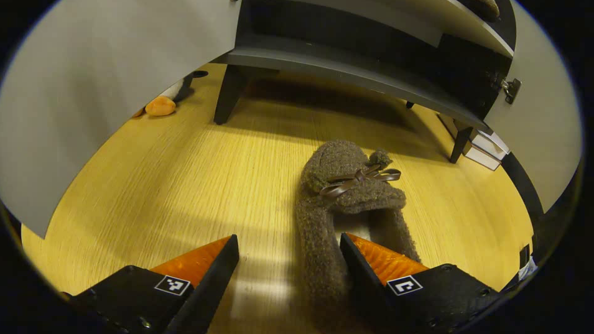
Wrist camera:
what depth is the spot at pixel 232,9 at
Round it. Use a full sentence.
From where the picture was taken, the spot at pixel 232,9 is about 14 cm away.
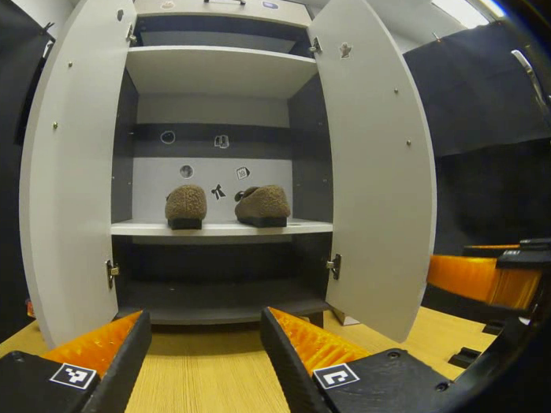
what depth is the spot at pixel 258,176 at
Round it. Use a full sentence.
From where the picture was taken, the spot at pixel 258,176 is about 79 cm away.
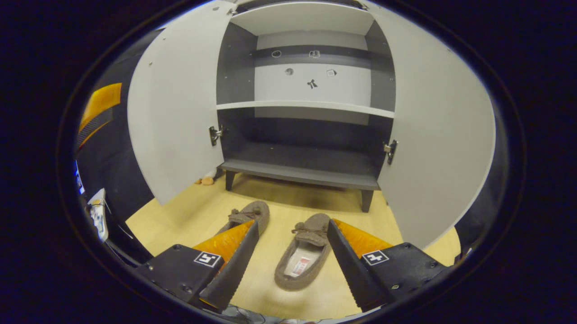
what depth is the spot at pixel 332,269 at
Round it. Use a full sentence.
From where the picture was taken, the spot at pixel 332,269 is about 21 cm away.
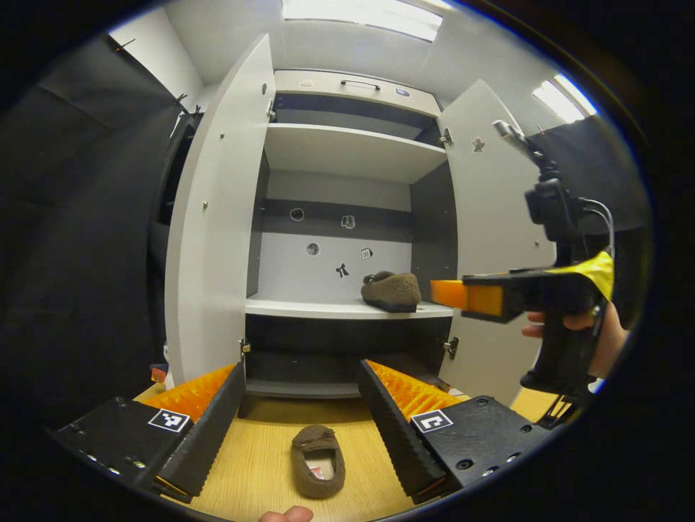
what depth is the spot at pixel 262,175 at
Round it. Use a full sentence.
From where the picture was taken, the spot at pixel 262,175 is about 57 cm away.
